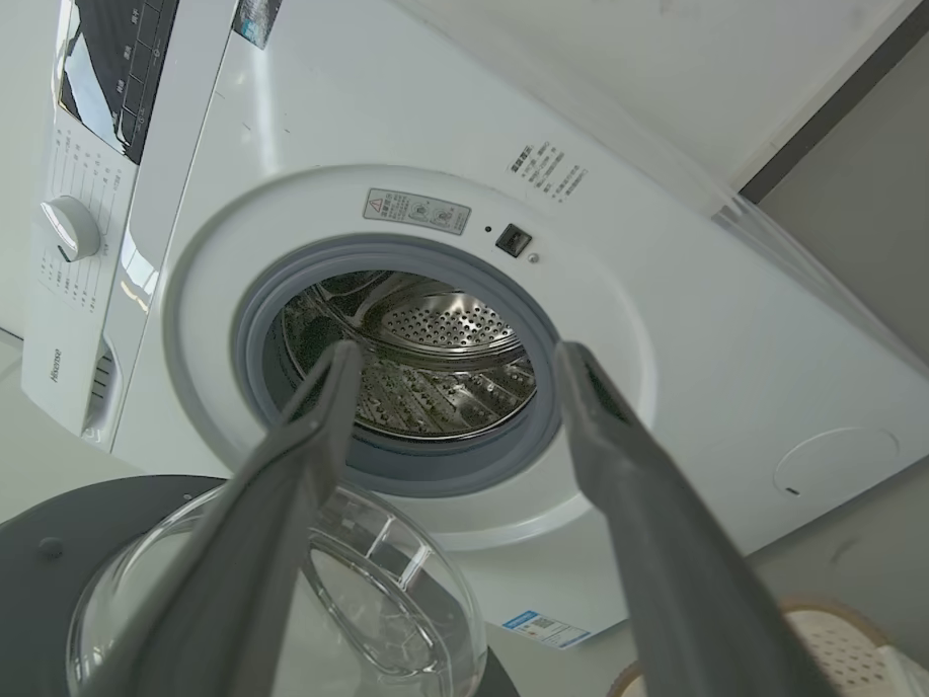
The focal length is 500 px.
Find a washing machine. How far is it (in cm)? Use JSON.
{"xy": [332, 176], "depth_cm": 39.0}
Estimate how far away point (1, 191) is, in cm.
115.4
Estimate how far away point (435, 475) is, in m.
0.61
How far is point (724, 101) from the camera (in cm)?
83.9
